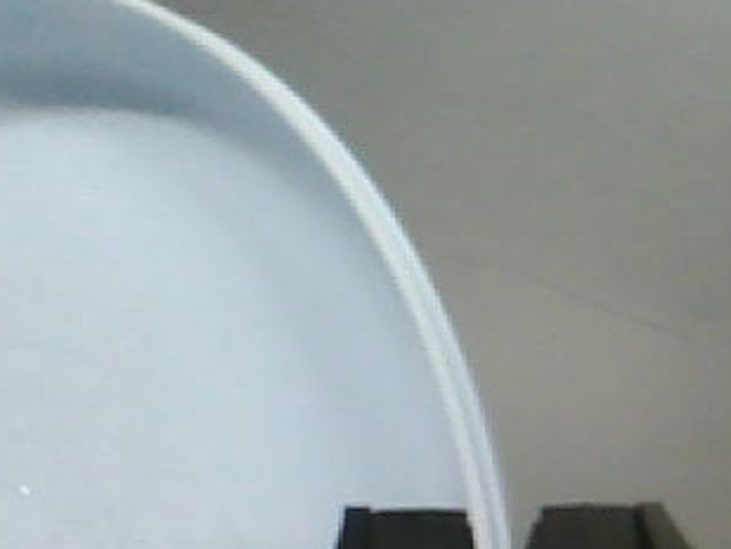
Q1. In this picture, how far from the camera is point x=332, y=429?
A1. 15.5 cm.

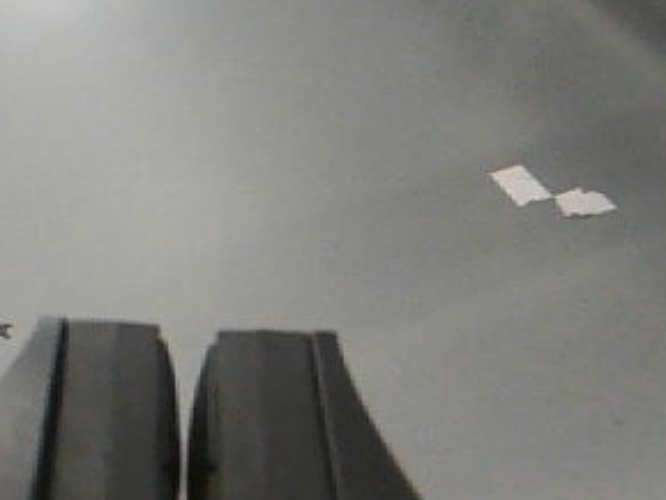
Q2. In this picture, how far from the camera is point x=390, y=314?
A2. 139.6 cm.

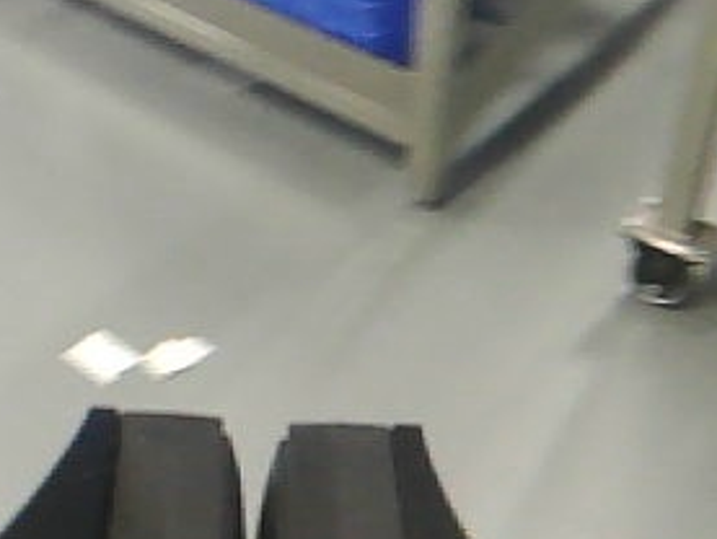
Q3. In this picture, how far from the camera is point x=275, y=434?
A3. 127.9 cm.

